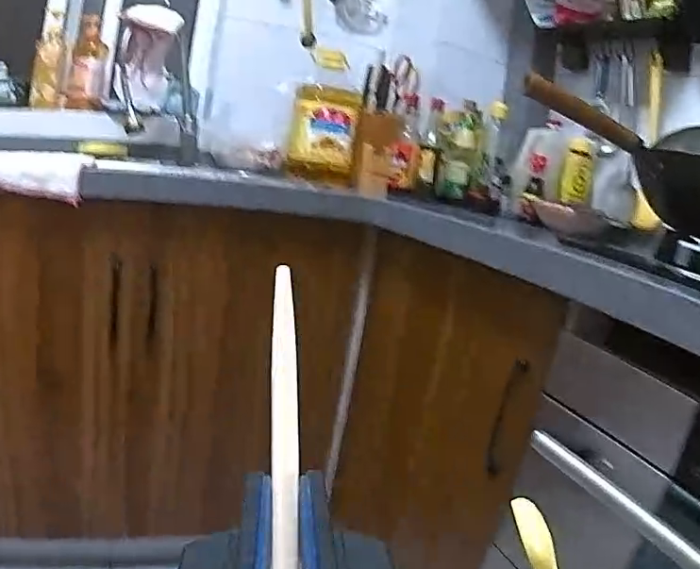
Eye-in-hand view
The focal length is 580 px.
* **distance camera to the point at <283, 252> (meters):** 0.97
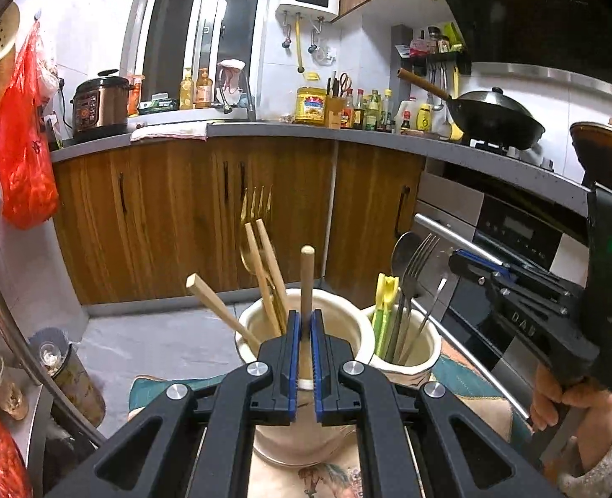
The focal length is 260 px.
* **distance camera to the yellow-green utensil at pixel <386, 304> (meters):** 0.22
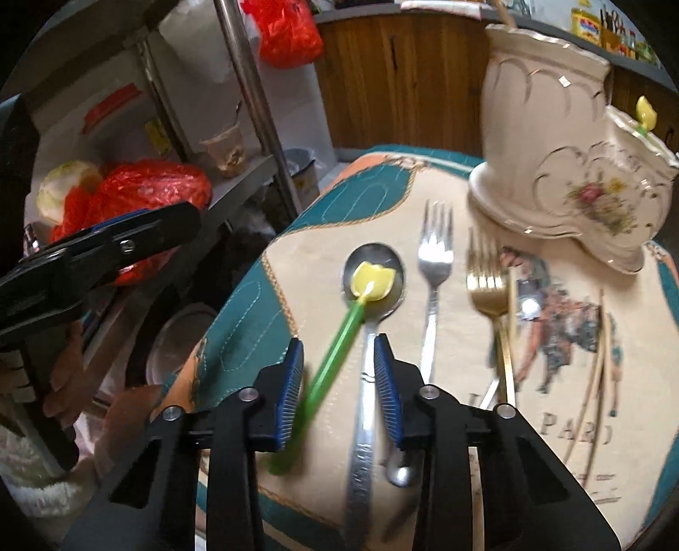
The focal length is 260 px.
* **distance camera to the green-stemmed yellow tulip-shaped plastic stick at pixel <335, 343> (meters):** 0.14
